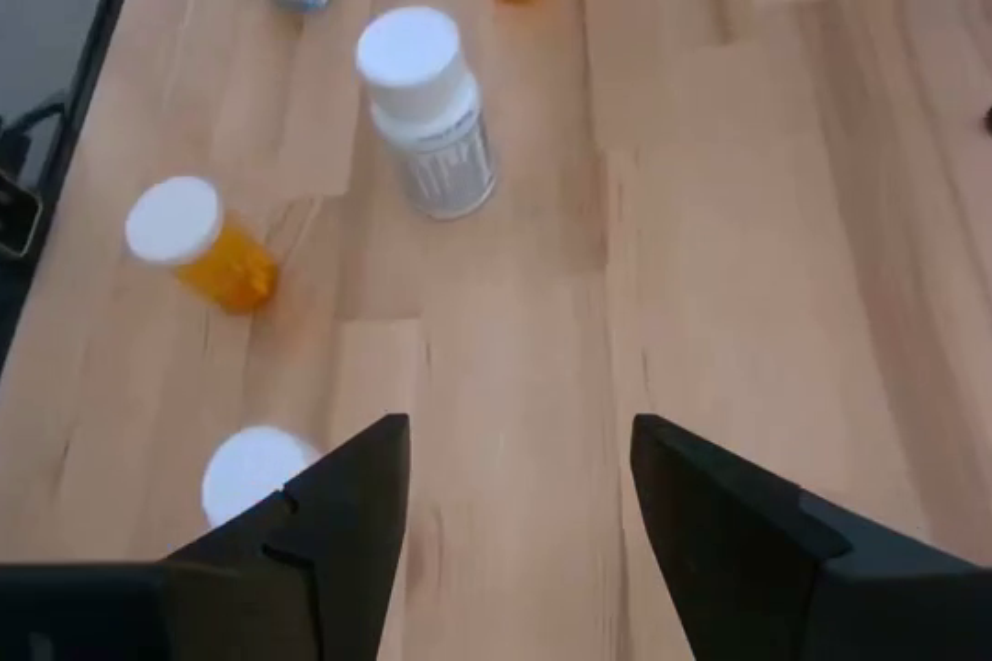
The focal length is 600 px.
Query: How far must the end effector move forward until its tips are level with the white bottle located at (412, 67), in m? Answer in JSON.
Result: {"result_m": 0.164}
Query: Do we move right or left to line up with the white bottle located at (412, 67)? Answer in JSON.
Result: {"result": "left"}
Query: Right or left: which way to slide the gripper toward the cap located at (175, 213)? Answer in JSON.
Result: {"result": "left"}
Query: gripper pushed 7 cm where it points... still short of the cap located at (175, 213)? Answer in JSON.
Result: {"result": true}
